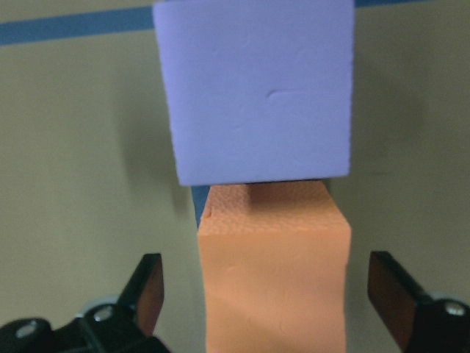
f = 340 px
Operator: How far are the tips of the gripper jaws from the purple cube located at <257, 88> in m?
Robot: 0.085
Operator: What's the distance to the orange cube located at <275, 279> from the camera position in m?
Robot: 0.127
